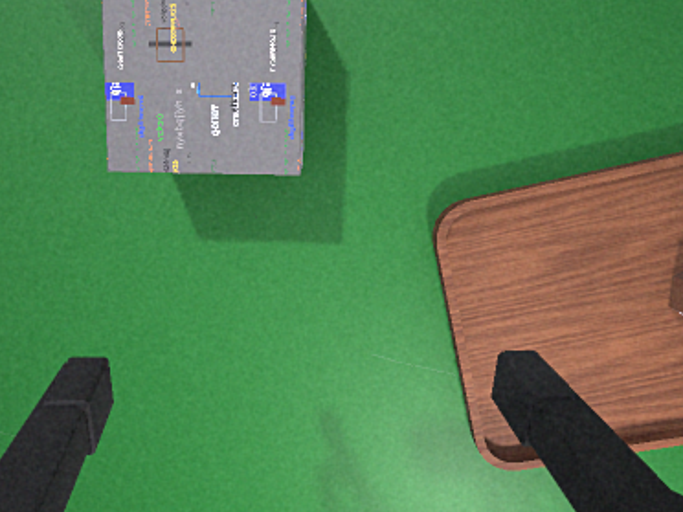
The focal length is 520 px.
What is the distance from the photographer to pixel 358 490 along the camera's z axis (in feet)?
1.211

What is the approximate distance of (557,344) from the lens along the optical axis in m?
0.348

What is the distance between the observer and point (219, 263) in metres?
0.325

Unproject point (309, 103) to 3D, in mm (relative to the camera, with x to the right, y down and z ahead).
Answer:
(-21, -92, 305)

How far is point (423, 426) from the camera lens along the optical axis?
0.360 meters

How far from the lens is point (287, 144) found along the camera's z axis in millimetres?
218

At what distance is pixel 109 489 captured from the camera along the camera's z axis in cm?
35.9

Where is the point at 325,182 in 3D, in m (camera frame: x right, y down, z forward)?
(-0.012, -0.046, 0.317)

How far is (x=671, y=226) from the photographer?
13.15 inches

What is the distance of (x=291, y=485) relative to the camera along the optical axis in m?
0.365
